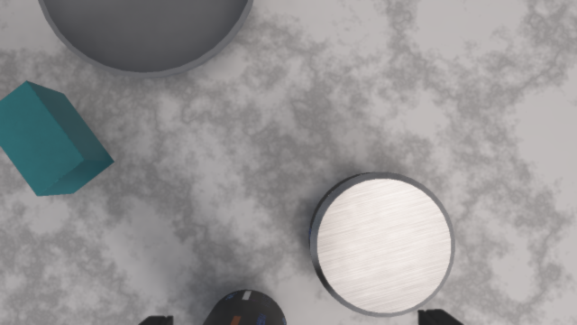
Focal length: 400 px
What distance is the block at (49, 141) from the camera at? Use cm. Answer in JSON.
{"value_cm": 23}

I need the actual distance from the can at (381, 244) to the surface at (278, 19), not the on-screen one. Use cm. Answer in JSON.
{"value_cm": 16}

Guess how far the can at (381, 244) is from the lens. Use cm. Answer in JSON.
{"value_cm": 23}

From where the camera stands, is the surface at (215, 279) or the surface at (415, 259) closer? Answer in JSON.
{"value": "surface at (415, 259)"}

